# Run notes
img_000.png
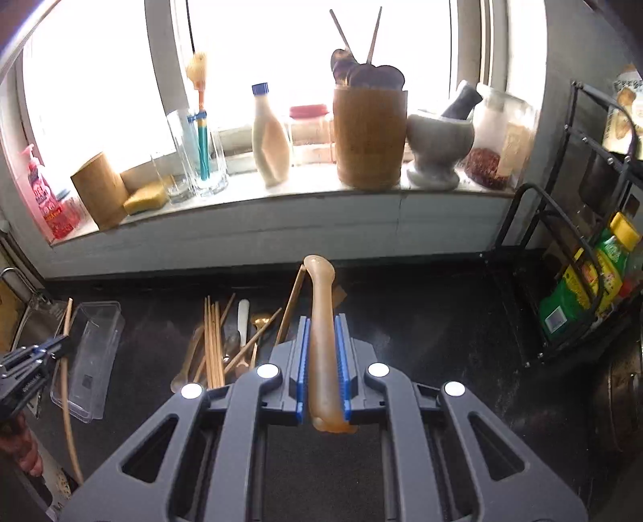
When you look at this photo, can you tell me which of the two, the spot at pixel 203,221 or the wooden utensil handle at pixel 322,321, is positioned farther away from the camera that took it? The spot at pixel 203,221
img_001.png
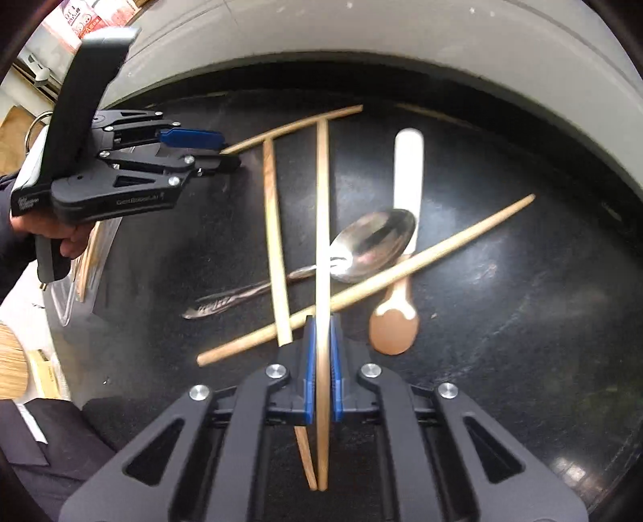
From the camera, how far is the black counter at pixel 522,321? 10.8cm
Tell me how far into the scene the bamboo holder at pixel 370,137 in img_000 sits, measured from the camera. 25.6cm
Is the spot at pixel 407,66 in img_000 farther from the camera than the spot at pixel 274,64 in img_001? Yes
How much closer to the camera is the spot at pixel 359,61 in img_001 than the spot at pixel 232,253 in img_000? 25.2cm
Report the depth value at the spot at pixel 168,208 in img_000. 33.6cm
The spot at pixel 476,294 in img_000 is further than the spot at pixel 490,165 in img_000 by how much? 8.2cm
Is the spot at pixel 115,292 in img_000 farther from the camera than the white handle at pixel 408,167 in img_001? Yes
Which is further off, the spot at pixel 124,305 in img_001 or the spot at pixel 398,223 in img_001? The spot at pixel 124,305 in img_001
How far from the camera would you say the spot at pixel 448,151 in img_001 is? 14.4cm
